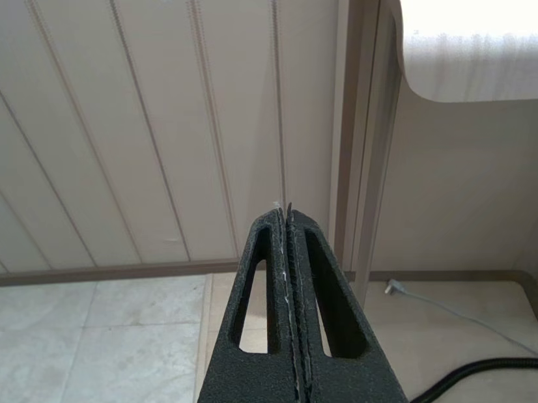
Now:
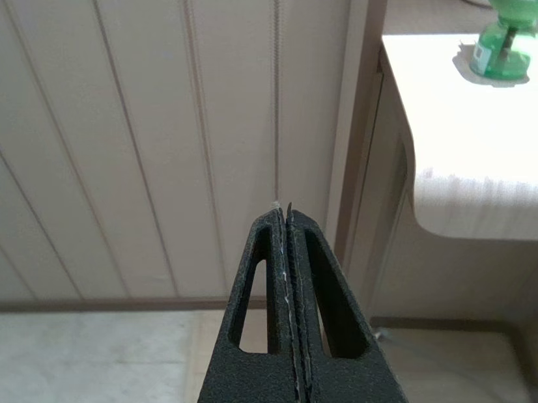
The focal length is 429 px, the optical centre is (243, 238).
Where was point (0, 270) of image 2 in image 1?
[16, 238]
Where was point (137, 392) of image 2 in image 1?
[153, 351]
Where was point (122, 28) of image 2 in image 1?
out of view
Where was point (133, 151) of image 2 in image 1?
[138, 103]
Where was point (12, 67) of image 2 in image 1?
[20, 19]
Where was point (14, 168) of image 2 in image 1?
[25, 127]
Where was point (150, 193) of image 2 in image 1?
[157, 148]
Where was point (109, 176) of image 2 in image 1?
[117, 131]
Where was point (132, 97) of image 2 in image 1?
[135, 45]
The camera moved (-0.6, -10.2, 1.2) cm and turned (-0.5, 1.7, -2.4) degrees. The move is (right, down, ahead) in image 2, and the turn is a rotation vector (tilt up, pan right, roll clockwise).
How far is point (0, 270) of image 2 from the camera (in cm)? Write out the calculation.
In image 1: (16, 238)
Lens distortion: small
With the camera's turn undone = (16, 238) rotated by (0.5, -1.7, 2.4) degrees = (0, 224)
Disparity in y = 224 − 270 = -46 px
Pixels from centre = 224 − 238 = -14 px
Depth = (focal length × move down − pixels from centre × move ahead) ÷ disparity = (429 × (-10.2) − (-14) × 1.2) ÷ (-46) = (-4375.8 − (-16.8)) ÷ (-46) = -4359 ÷ (-46) = 94.8 cm
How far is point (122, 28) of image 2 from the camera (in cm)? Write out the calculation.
In image 1: out of view, so can't triangulate
Depth ≈ 58.3 cm
